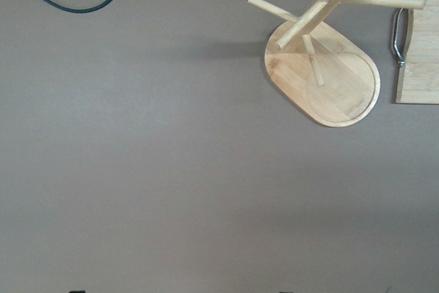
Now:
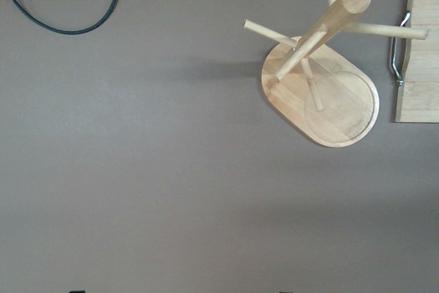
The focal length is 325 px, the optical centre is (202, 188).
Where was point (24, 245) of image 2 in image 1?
[31, 220]
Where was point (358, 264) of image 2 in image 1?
[356, 244]
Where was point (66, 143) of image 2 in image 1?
[73, 120]
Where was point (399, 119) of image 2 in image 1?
[399, 99]
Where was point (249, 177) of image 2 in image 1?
[251, 156]
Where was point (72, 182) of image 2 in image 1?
[78, 159]
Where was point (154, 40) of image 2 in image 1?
[160, 19]
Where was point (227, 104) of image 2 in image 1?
[230, 83]
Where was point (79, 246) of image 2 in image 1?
[85, 222]
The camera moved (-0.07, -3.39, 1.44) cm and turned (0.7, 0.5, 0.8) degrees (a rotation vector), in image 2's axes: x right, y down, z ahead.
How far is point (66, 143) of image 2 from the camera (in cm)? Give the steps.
In image 1: (73, 120)
Lens distortion: small
Corrected for the turn = (73, 120) rotated by (-0.7, -0.5, -0.8) degrees = (69, 126)
Disparity in y = 126 - 143 = -17 px
Pixels from centre = 126 - 188 = -62 px
Depth = (focal length * move down - pixels from centre * move ahead) / disparity = (325 * (-3.39) - (-62) * 1.44) / (-17) = (-1101.75 - (-89.28)) / (-17) = -1012.47 / (-17) = 59.6 cm
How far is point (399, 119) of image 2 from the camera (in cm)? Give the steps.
In image 1: (399, 99)
Lens distortion: small
Corrected for the turn = (399, 99) rotated by (-0.7, -0.5, -0.8) degrees = (393, 101)
Disparity in y = 101 - 119 = -18 px
Pixels from centre = 101 - 188 = -87 px
Depth = (focal length * move down - pixels from centre * move ahead) / disparity = (325 * (-3.39) - (-87) * 1.44) / (-18) = (-1101.75 - (-125.28)) / (-18) = -976.47 / (-18) = 54.2 cm
